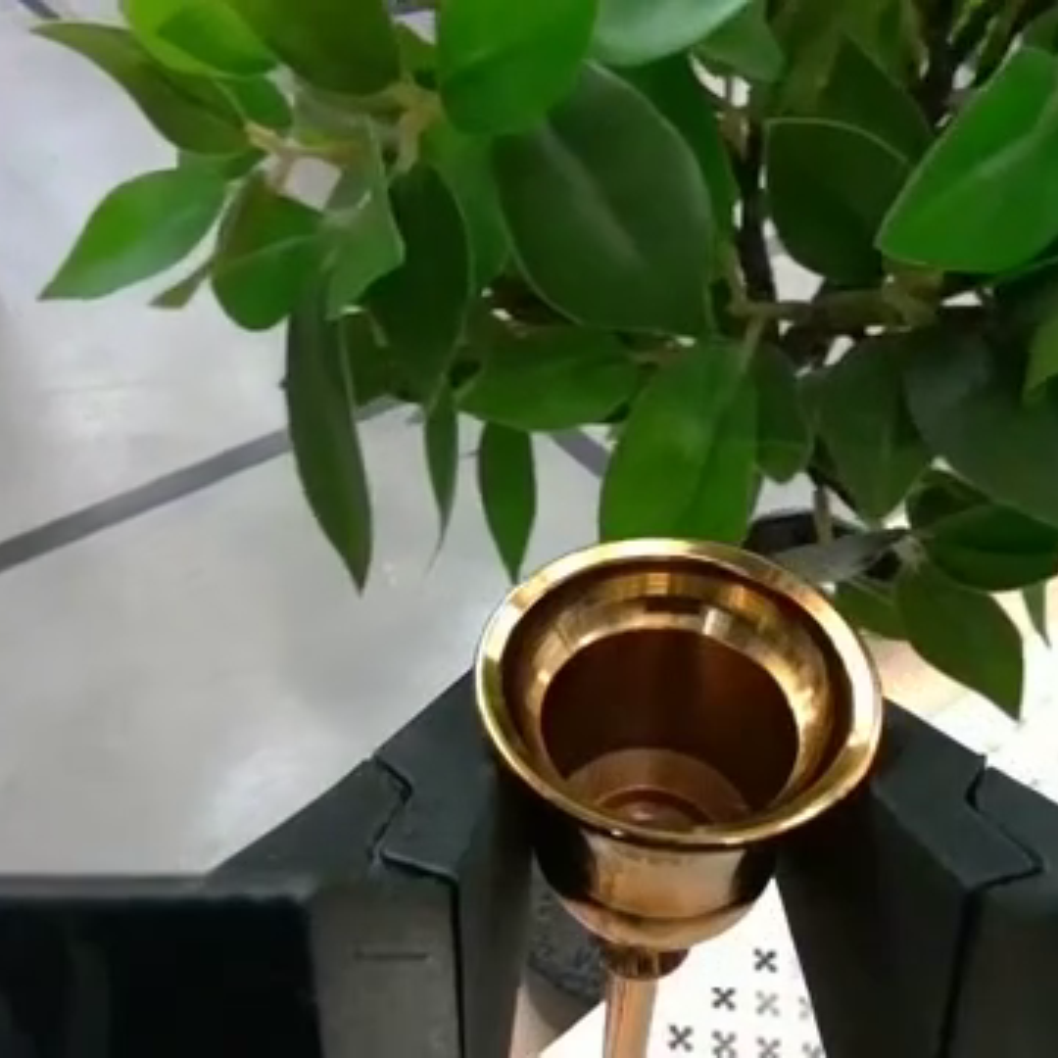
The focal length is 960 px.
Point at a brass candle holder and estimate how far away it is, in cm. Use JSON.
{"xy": [674, 671], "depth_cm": 9.4}
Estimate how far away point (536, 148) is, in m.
0.13
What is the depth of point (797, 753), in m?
0.09
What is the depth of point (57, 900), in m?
0.03
